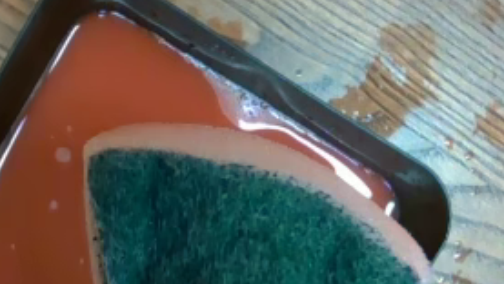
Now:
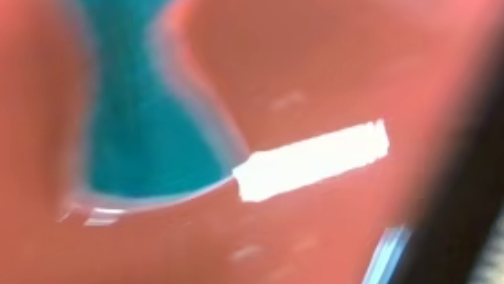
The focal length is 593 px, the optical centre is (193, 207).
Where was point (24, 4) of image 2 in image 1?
[11, 265]
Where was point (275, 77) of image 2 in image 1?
out of view
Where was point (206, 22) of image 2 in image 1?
hidden
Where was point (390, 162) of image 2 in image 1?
out of view
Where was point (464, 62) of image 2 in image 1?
out of view
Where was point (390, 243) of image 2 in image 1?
out of view
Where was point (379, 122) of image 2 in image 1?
out of view
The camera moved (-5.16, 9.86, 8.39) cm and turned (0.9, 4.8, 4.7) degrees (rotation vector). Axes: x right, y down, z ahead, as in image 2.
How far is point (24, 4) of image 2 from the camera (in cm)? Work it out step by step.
Match in image 1: (11, 265)
Lens distortion: small
Without the rotation = (11, 265) rotated by (-0.9, -4.8, -4.7) degrees = (-39, 294)
Shift in y = 294 − 4 = 290 px
Pixels from centre = 294 − 207 = 87 px
Depth = (focal length × move down − pixels from centre × move ahead) ÷ shift = (593 × 9.86 − 87 × 8.39) ÷ 290 = (5846.98 − 729.93) ÷ 290 = 5117.05 ÷ 290 = 17.6 cm
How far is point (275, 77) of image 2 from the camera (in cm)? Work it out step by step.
Match in image 1: out of view, so can't triangulate
Depth ≈ 18.9 cm
